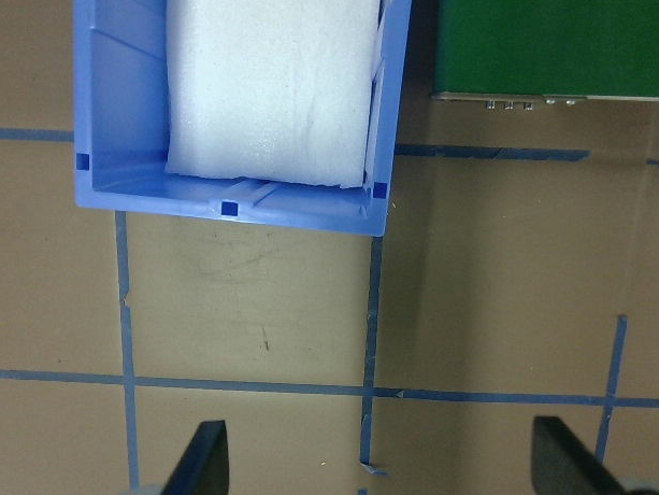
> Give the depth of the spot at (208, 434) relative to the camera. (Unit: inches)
That's 5.3 inches.
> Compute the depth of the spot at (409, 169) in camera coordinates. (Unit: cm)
45.2 centimeters, roughly.
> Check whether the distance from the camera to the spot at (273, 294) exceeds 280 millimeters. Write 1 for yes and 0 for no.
1
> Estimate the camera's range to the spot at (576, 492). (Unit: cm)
Somewhere near 11.6 centimeters.
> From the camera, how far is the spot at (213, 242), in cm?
It's roughly 47.3 centimeters from the lens.
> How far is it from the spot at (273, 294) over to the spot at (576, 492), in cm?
About 38.3 centimeters.
